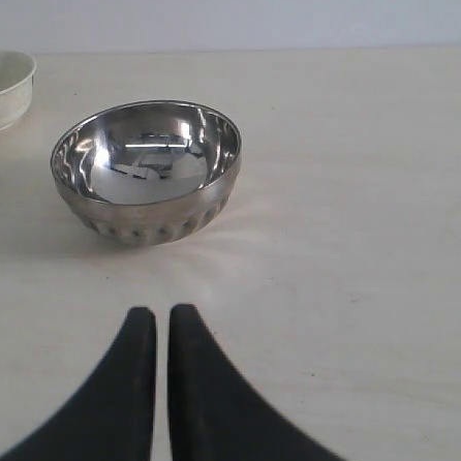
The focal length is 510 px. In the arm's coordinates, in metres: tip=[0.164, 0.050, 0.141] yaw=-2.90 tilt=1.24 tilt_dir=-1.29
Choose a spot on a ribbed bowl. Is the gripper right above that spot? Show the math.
Ribbed bowl: pixel (144, 170)
Spot straight below the gripper: below the image
Offset right in the image ≈ -0.024 m
Offset up in the image ≈ 0.242 m
Image right, in the arm's axes = (cos(yaw), sin(yaw)) = (cos(-2.90), sin(-2.90)) = (-0.971, -0.239)
Image up, in the arm's axes = (-sin(yaw), cos(yaw)) = (0.239, -0.971)
Move = offset right · image right + offset up · image up = -0.024 · (-0.971, -0.239) + 0.242 · (0.239, -0.971) = (0.081, -0.229) m
New position = tip + move = (0.164, 0.050) + (0.081, -0.229) = (0.245, -0.179) m
Distance to move = √(0.081² + (-0.229)²) = 0.243 m
Lined up (within 0.02 m)? 0.243 ≥ 0.02, so no
